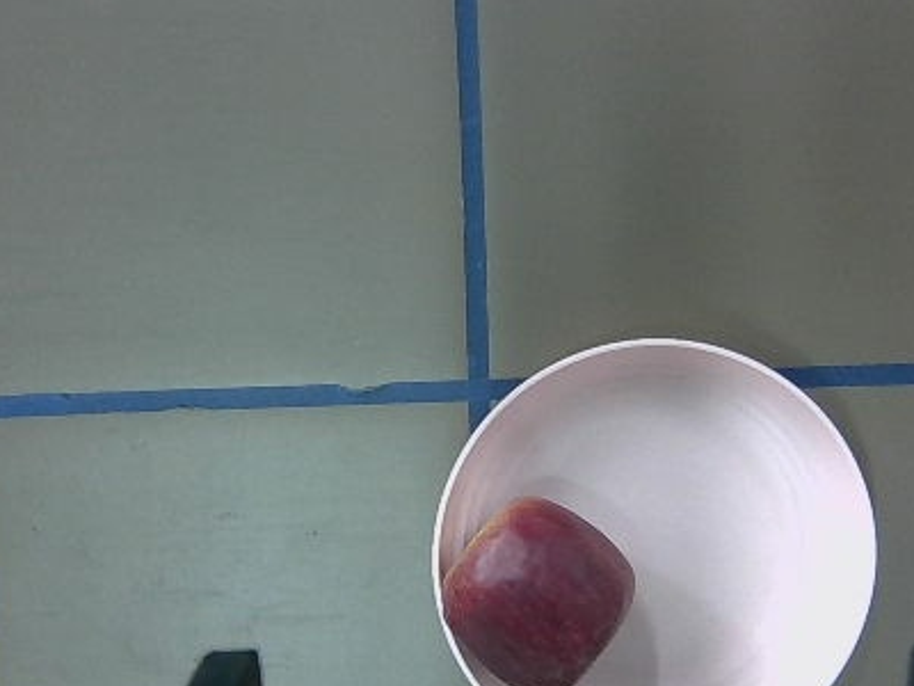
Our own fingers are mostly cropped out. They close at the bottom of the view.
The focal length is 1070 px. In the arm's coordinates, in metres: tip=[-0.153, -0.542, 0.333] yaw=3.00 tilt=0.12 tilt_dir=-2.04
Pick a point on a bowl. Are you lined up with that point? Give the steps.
Bowl: at (718, 476)
Going straight down, the gripper lands at: (520, 439)
Gap right in the image ~ 0.091 m
Gap up in the image ~ -0.020 m
Image right, in the arm's axes = (cos(yaw), sin(yaw)) = (cos(3.00), sin(3.00)) = (-0.990, 0.141)
Image up, in the arm's axes = (-sin(yaw), cos(yaw)) = (-0.141, -0.990)
Move = gap right * image right + gap up * image up = 0.091 * (-0.990, 0.141) + (-0.020) * (-0.141, -0.990) = (-0.087, 0.033) m
Target = tip + move = (-0.153, -0.542) + (-0.087, 0.033) = (-0.240, -0.509) m
Length of the move = sqrt((-0.087)**2 + 0.033**2) = 0.093 m
Lined up (within 0.02 m)? 0.093 >= 0.02, so no
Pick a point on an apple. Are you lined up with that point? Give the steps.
Apple: at (540, 586)
Going straight down, the gripper lands at: (520, 439)
Gap right in the image ~ 0.005 m
Gap up in the image ~ -0.052 m
Image right, in the arm's axes = (cos(yaw), sin(yaw)) = (cos(3.00), sin(3.00)) = (-0.990, 0.141)
Image up, in the arm's axes = (-sin(yaw), cos(yaw)) = (-0.141, -0.990)
Move = gap right * image right + gap up * image up = 0.005 * (-0.990, 0.141) + (-0.052) * (-0.141, -0.990) = (0.002, 0.052) m
Target = tip + move = (-0.153, -0.542) + (0.002, 0.052) = (-0.151, -0.490) m
Length of the move = sqrt(0.002**2 + 0.052**2) = 0.052 m
Lined up (within 0.02 m)? 0.052 >= 0.02, so no
